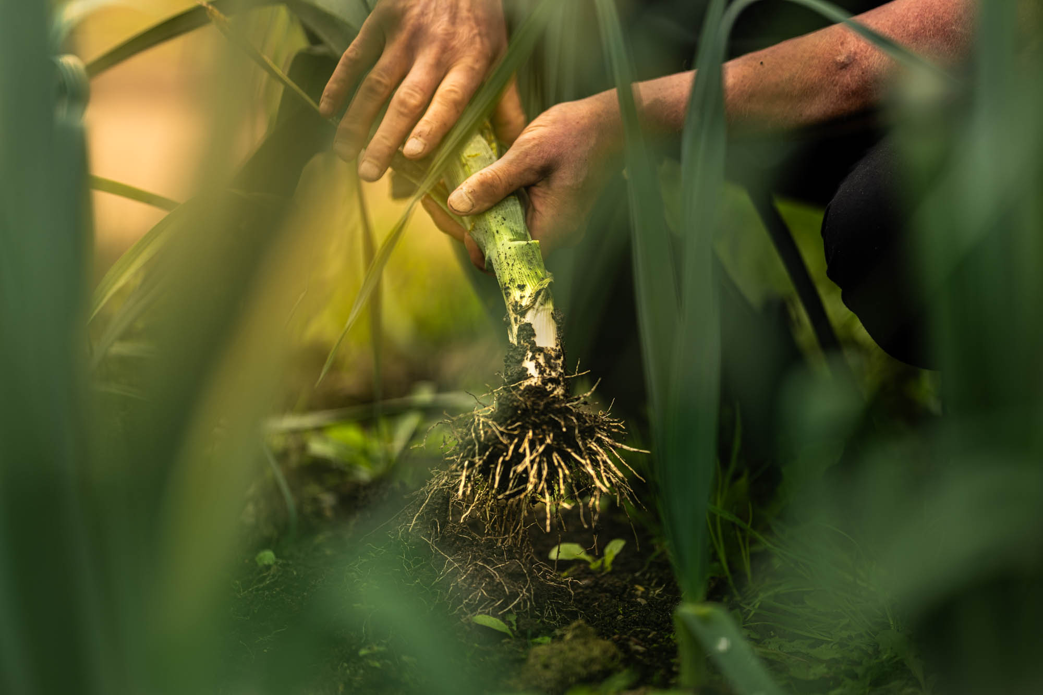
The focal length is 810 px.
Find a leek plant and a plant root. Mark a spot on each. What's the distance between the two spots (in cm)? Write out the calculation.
Leek plant: pixel (534, 385), depth ≈ 52.2 cm
Plant root: pixel (536, 458), depth ≈ 49.9 cm
Offset in the image plane ≈ 4.4 cm
Depth offset = 52.2 − 49.9 = 2.3 cm
Distance = √(offset in the image plane² + depth offset²) = √(4.4² + 2.3²) = 5.0 cm
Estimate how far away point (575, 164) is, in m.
0.601
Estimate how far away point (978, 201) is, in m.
0.321
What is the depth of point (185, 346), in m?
0.275
